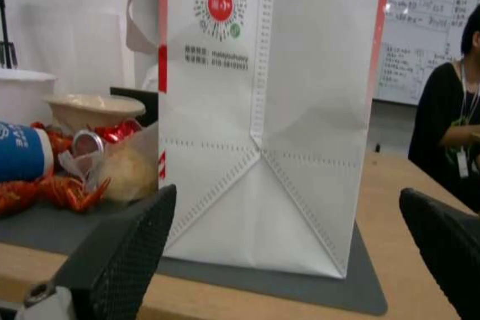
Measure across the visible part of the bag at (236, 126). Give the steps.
Physical size: about 18.6 cm
Edges: (159, 125), (367, 128)
Apparent size = sqrt((367 - 159)^2 + (128 - 125)^2) = 208 px
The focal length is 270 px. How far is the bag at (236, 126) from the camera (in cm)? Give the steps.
Depth = focal length * physical size / apparent size = 270 * 18.6 / 208 = 24.1 cm
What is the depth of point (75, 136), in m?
0.421
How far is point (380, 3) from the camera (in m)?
0.218
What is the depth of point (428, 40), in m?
2.275
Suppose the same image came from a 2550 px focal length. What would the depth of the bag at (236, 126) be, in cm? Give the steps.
Depth = focal length * physical size / apparent size = 2550 * 18.6 / 208 = 228.0 cm
